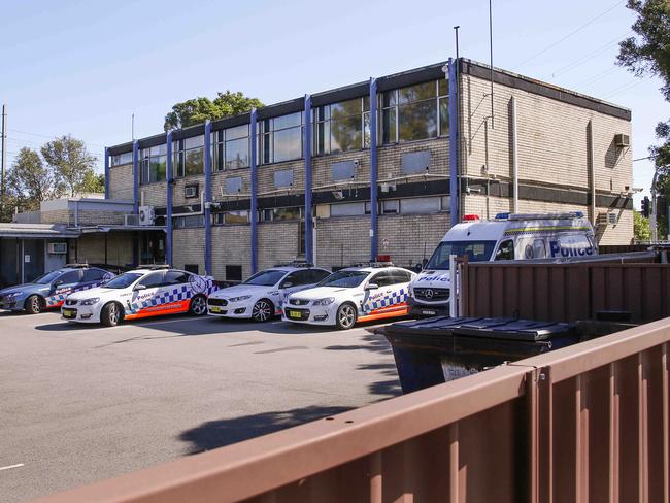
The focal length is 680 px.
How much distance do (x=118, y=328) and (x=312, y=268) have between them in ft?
18.4

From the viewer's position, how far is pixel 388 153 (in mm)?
24453

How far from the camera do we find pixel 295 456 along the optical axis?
5.20 ft

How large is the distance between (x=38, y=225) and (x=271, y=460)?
32.8 metres

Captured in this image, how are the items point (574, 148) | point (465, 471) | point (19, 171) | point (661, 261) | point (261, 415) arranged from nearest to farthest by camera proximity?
point (465, 471) → point (261, 415) → point (661, 261) → point (574, 148) → point (19, 171)

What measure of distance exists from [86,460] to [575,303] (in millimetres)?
4934

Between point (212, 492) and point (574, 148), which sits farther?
point (574, 148)

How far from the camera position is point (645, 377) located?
3281 mm

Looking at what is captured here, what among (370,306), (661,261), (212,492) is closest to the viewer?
(212,492)

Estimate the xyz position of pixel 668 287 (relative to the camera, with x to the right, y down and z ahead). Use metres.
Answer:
(3.13, 0.33, 6.42)

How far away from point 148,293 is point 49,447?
487 inches

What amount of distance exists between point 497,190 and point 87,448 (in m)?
18.8

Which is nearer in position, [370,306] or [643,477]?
[643,477]

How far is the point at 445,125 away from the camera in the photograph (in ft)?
74.7

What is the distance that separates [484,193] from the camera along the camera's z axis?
22.8m

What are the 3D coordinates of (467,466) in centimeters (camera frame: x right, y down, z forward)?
(43, 69, 221)

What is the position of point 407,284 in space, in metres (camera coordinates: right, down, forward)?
(1.87, 0.86, 17.64)

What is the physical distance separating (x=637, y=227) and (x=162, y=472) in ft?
190

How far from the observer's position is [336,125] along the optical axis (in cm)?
2633

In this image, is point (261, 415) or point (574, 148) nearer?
point (261, 415)

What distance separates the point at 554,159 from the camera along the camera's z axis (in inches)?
1000

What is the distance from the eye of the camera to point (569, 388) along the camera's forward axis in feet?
8.78

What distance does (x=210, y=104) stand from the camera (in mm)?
56250
